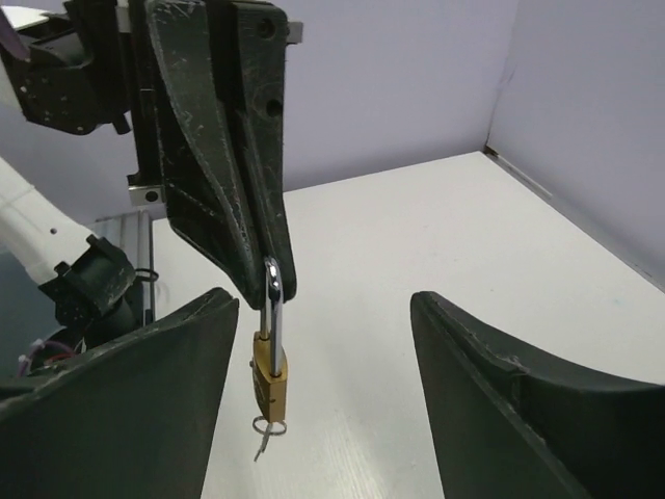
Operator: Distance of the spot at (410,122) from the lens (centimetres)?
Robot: 83.7 cm.
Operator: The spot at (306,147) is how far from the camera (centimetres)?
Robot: 79.5 cm.
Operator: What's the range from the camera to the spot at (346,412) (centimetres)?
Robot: 46.1 cm.
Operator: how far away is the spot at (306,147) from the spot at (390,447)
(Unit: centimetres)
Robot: 55.7 cm.
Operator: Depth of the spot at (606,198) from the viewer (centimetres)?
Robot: 67.0 cm.
